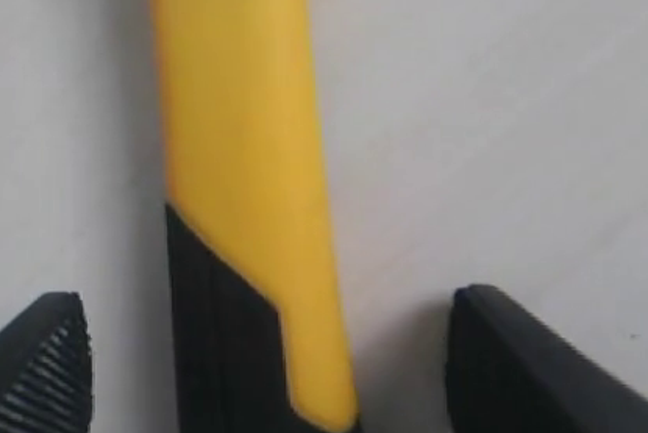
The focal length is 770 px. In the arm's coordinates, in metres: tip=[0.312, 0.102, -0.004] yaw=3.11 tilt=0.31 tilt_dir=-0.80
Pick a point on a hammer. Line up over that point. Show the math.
Hammer: at (234, 100)
Where the gripper would land: (273, 348)
Gap right in the picture ~ -0.006 m
Gap up in the picture ~ 0.039 m
Picture right, in the arm's axes = (cos(yaw), sin(yaw)) = (cos(3.11), sin(3.11)) = (-1.000, 0.032)
Picture up, in the arm's axes = (-sin(yaw), cos(yaw)) = (-0.032, -1.000)
Move = gap right * picture right + gap up * picture up = -0.006 * (-1.000, 0.032) + 0.039 * (-0.032, -1.000) = (0.005, -0.039) m
Target = tip + move = (0.312, 0.102) + (0.005, -0.039) = (0.317, 0.063) m
Distance to move = sqrt(0.005**2 + (-0.039)**2) = 0.039 m
Lined up already (within 0.02 m)? 0.039 >= 0.02, so no
